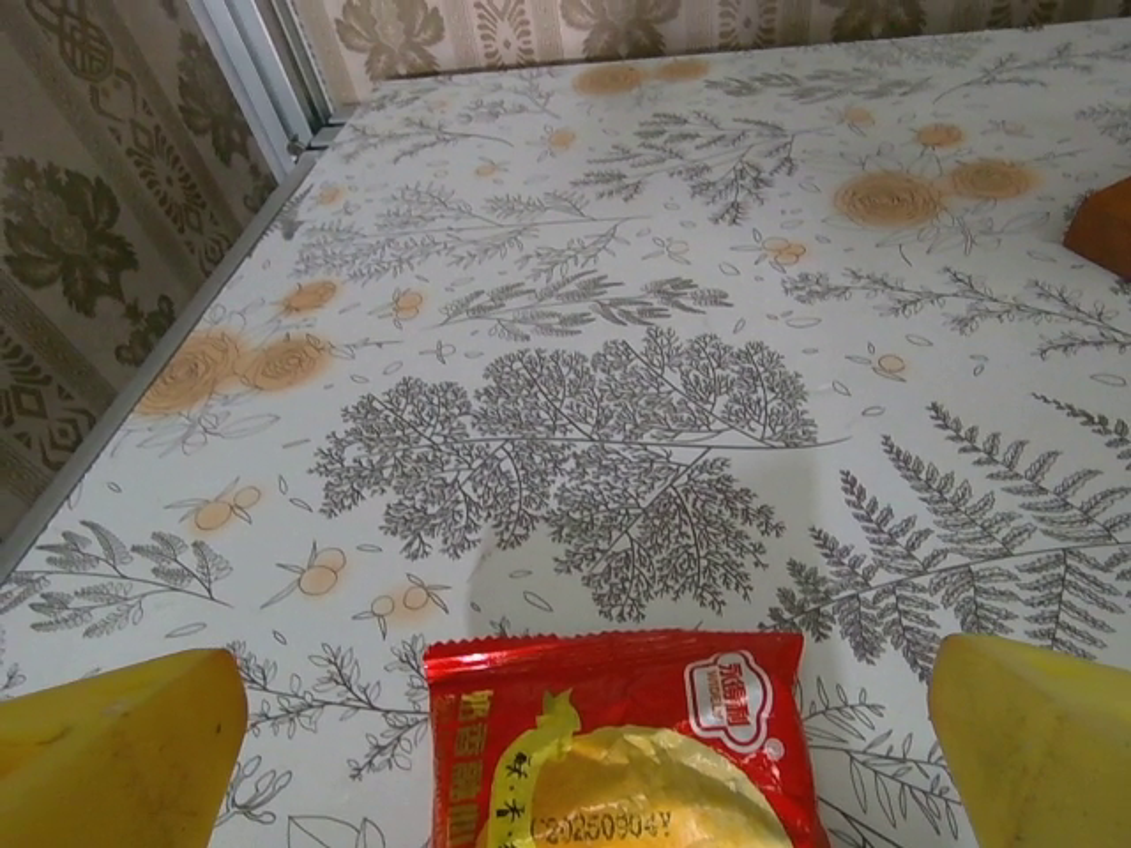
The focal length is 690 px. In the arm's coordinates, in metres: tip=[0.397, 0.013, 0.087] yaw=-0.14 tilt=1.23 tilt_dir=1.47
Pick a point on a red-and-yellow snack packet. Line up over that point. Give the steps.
Red-and-yellow snack packet: pixel (610, 744)
Going straight down, the gripper lands at: (618, 791)
Offset right in the picture: about -0.001 m
Offset up in the picture: about 0.008 m
Picture right, in the arm's axes = (cos(yaw), sin(yaw)) = (cos(-0.14), sin(-0.14)) = (0.990, -0.140)
Picture up, in the arm's axes = (-sin(yaw), cos(yaw)) = (0.140, 0.990)
Move = offset right * picture right + offset up * picture up = -0.001 * (0.990, -0.140) + 0.008 * (0.140, 0.990) = (0.000, 0.008) m
Target = tip + move = (0.397, 0.013) + (0.000, 0.008) = (0.397, 0.021) m
Distance to move = sqrt(0.000^2 + 0.008^2) = 0.008 m
Lined up before moving (within 0.02 m)? 0.008 < 0.02, so yes
